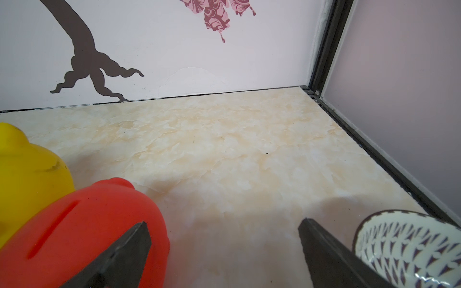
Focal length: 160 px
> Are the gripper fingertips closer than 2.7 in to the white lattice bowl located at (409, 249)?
no
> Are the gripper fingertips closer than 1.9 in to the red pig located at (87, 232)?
no
